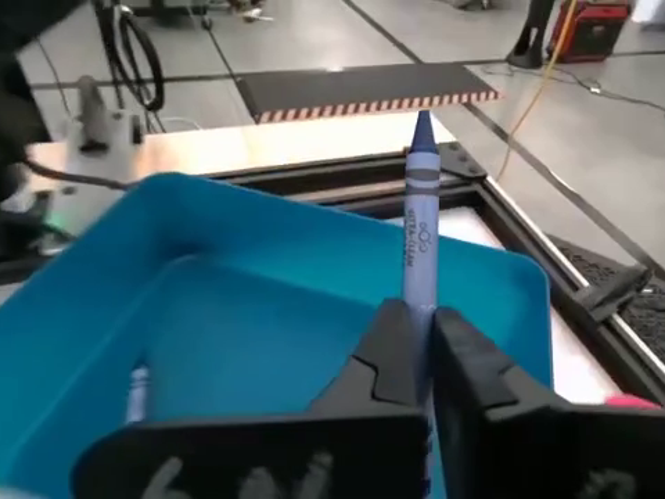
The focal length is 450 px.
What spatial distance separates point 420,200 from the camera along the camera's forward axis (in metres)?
0.097

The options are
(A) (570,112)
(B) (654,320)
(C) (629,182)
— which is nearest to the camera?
(B) (654,320)

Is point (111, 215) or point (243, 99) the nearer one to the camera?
point (111, 215)

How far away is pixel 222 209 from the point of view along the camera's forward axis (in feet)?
0.977

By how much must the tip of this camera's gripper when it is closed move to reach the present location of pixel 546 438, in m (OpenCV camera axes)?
(0.001, 0.000, -0.065)

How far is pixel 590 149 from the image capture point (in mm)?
2203

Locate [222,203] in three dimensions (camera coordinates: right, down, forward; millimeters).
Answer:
(-69, -30, 294)

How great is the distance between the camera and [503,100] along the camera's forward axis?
100.25 inches

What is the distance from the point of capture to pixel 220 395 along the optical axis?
0.257 meters

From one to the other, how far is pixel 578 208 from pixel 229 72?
1.890 metres

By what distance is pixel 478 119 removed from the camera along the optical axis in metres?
2.353

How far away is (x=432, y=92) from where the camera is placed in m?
2.461

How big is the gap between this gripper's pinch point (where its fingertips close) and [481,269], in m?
0.173

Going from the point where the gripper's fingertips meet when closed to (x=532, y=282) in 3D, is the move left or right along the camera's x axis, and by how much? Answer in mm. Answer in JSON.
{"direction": "right", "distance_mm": 99}

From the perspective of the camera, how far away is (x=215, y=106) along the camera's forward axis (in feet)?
7.114

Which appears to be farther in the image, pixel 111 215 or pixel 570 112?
pixel 570 112

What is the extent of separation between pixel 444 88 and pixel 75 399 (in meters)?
2.601

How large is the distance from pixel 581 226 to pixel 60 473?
6.235 ft

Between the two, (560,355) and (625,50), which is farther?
(625,50)

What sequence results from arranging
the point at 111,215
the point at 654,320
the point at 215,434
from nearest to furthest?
the point at 215,434
the point at 111,215
the point at 654,320

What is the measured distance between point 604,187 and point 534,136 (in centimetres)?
48.4

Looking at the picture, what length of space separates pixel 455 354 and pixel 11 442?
240mm

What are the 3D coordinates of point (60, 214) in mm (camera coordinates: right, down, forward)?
(-189, -25, 329)

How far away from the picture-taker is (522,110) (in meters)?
2.473

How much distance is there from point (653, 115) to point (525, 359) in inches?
121.24

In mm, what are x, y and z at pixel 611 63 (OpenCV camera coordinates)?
(2063, -1381, 3112)

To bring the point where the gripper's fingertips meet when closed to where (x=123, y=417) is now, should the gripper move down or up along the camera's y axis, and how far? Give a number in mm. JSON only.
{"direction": "down", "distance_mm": 69}
